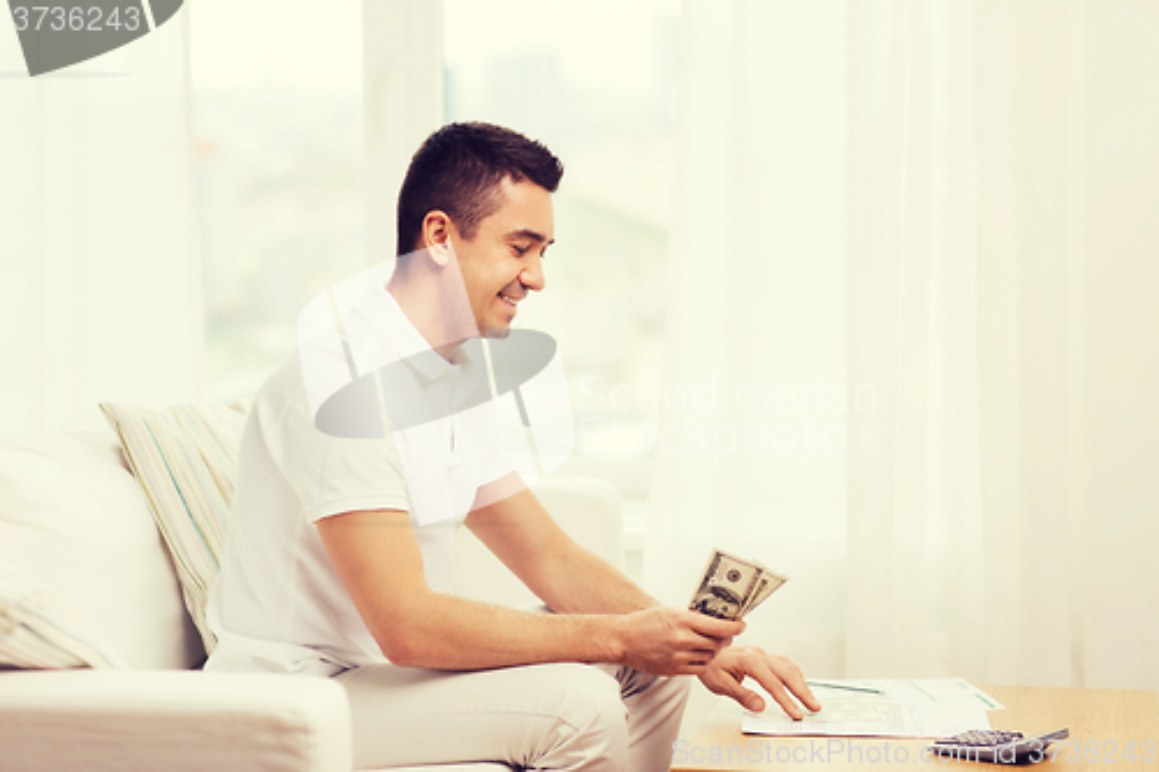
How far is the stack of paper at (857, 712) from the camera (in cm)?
241.8
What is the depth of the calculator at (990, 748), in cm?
228.5
